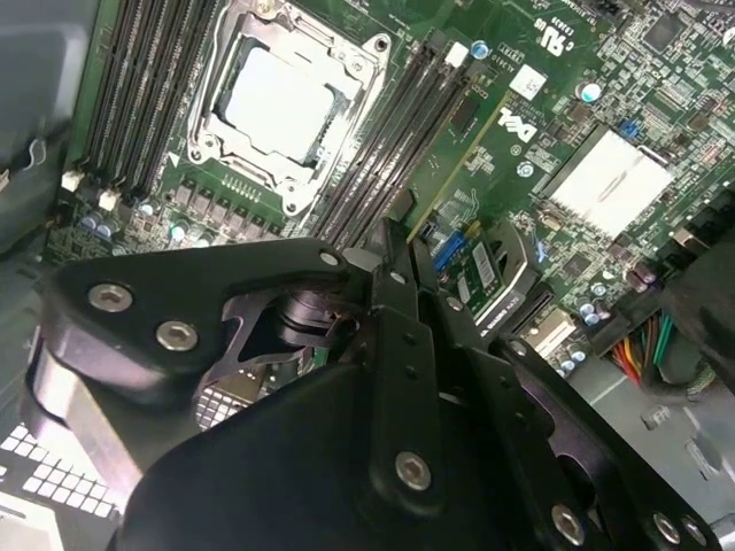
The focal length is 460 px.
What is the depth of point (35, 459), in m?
0.196
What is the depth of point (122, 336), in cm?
6.6
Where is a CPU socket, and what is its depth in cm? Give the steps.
Position in the image: (287, 92)
Edge pixels: (201, 82), (356, 131)
Apparent size = √((356 - 201)² + (131 - 82)²) = 163 px
Actual size ≈ 7.8 cm
Depth = focal length · actual size / apparent size = 460 · 7.8 / 163 = 22.0 cm
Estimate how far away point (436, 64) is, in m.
0.205
